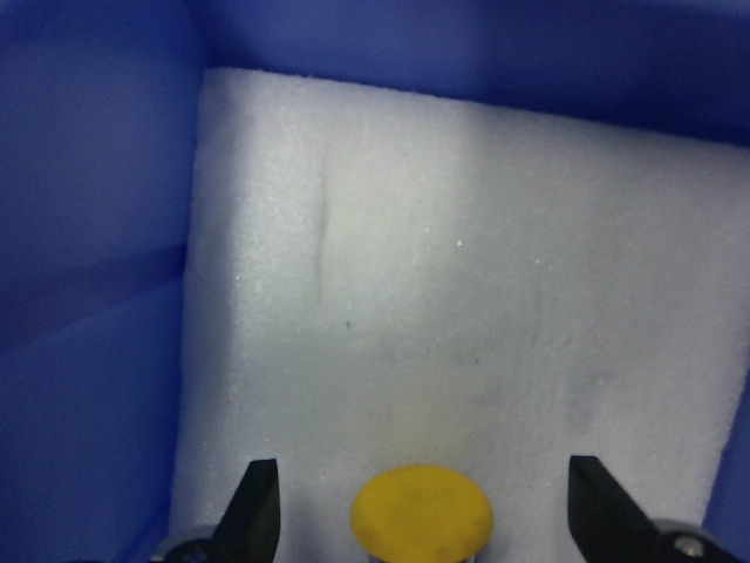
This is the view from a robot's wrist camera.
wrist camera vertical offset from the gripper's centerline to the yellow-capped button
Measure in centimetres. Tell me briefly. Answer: Just 0.2 centimetres down.
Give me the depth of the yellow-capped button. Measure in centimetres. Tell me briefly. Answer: That's 14.6 centimetres.
